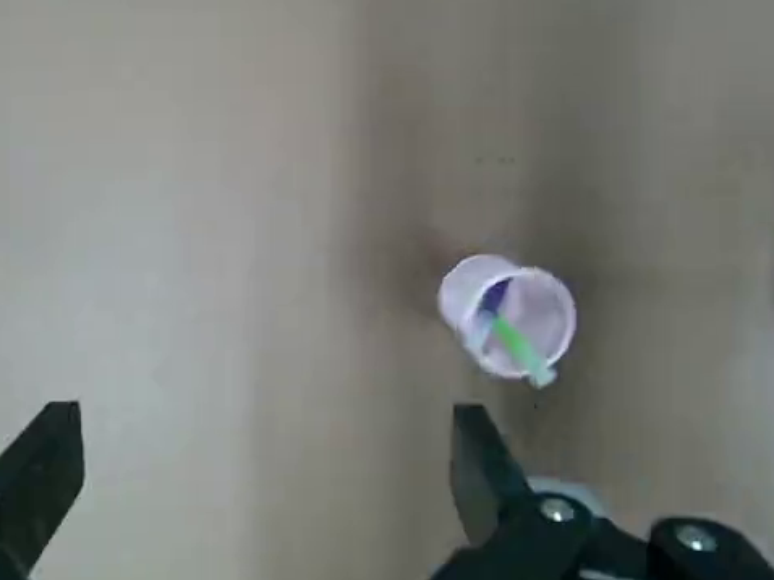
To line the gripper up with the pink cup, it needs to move 0.210 metres to the right.
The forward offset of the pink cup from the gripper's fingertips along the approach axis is 0.373 metres.
